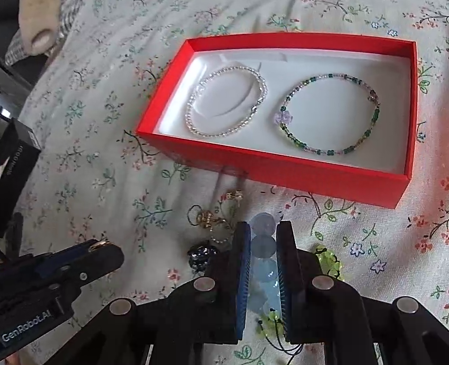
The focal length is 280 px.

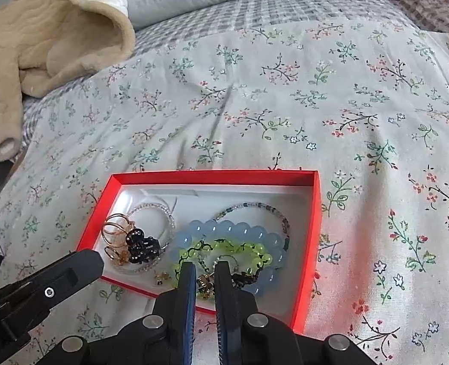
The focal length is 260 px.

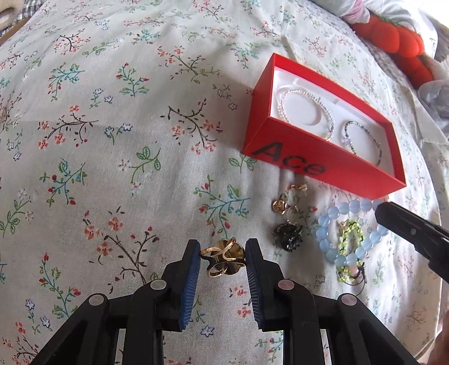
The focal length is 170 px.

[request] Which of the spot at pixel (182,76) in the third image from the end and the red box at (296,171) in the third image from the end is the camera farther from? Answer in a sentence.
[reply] It's the spot at pixel (182,76) in the third image from the end.
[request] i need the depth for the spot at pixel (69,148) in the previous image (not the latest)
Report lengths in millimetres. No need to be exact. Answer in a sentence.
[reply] The camera is 431 mm from the spot at pixel (69,148) in the previous image (not the latest).
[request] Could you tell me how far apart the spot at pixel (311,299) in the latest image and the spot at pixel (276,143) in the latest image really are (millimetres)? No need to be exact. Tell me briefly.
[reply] ~126 mm
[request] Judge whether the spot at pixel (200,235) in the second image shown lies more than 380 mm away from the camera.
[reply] No.
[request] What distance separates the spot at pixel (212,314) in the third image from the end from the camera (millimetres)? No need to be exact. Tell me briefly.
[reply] Looks like 72 mm.
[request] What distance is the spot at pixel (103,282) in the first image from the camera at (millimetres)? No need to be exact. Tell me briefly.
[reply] Looks like 228 mm.
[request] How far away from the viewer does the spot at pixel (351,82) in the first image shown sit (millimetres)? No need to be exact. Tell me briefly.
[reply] Roughly 154 mm.
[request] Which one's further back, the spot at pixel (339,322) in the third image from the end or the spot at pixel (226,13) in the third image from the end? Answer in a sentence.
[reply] The spot at pixel (226,13) in the third image from the end sits farther back.
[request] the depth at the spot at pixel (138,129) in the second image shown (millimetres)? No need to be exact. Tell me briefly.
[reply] 390 mm or so.
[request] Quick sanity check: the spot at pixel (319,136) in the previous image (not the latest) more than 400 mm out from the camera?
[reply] No.
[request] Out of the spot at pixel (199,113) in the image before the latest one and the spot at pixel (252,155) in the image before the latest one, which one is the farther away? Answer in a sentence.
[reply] The more distant is the spot at pixel (199,113) in the image before the latest one.
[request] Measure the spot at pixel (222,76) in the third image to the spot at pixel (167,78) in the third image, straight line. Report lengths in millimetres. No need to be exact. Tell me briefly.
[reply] roughly 61 mm
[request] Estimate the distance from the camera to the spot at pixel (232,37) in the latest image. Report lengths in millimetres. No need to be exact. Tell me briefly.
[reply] Around 250 mm.
